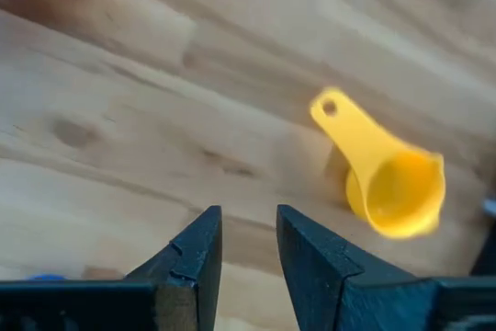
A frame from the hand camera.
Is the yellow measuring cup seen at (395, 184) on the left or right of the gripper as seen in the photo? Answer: Right.
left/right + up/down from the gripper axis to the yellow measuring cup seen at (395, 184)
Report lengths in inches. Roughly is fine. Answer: Right: 5in; down: 2in.
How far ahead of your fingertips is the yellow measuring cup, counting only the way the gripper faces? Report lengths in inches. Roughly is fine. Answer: Roughly 5in.
